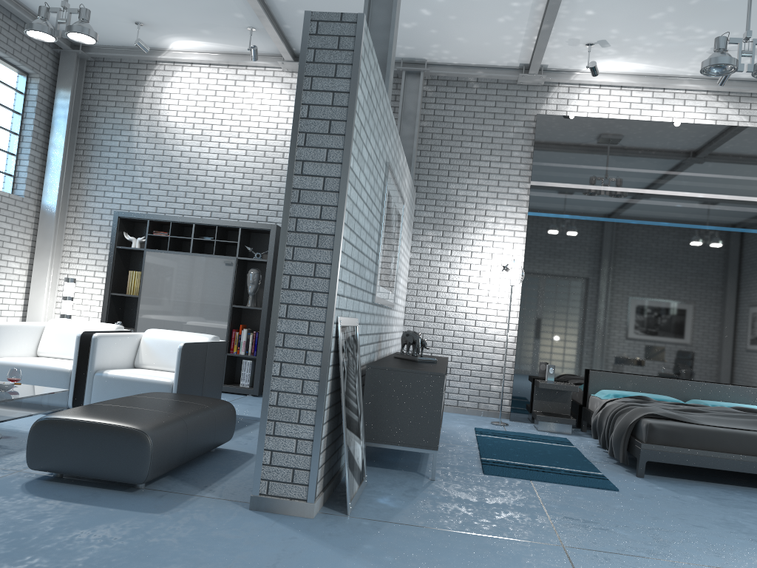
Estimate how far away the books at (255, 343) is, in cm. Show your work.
Endpoints: (255, 331), (253, 356)
Physical size ≈ 28.1 cm
Apparent size = √((255 - 253)² + (356 - 331)²) = 25 px
Focal length ≈ 660 px
Distance = focal length × physical size / apparent size = 660 × 28.1 / 25 = 741.8 cm
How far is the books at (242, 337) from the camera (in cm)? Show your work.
Endpoints: (243, 324), (241, 354)
Physical size ≈ 34.3 cm
Apparent size = √((243 - 241)² + (354 - 324)²) = 30 px
Distance = focal length × physical size / apparent size = 660 × 34.3 / 30 = 754.6 cm
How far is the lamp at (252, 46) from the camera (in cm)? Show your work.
Endpoints: (250, 26), (254, 61)
Physical size ≈ 38.5 cm
Apparent size = √((254 - 250)² + (61 - 26)²) = 35 px
Distance = focal length × physical size / apparent size = 660 × 38.5 / 35 = 726.0 cm
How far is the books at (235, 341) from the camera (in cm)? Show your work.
Endpoints: (237, 329), (234, 353)
Physical size ≈ 27.0 cm
Apparent size = √((237 - 234)² + (353 - 329)²) = 24 px
Distance = focal length × physical size / apparent size = 660 × 27.0 / 24 = 742.5 cm
